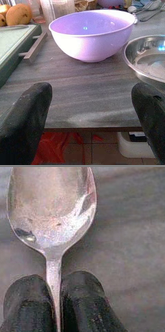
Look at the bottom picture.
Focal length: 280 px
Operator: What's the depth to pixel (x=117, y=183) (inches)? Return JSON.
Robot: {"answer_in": 5.3}
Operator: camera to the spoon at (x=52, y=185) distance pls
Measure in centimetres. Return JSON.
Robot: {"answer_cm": 12.6}
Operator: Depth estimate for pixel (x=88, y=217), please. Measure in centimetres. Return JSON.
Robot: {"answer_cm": 12.3}
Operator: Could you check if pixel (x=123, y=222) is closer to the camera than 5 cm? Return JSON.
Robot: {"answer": false}
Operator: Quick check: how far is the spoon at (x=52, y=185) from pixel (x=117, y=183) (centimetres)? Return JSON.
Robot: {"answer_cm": 3.1}
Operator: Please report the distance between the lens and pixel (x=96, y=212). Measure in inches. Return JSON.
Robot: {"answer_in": 5.0}
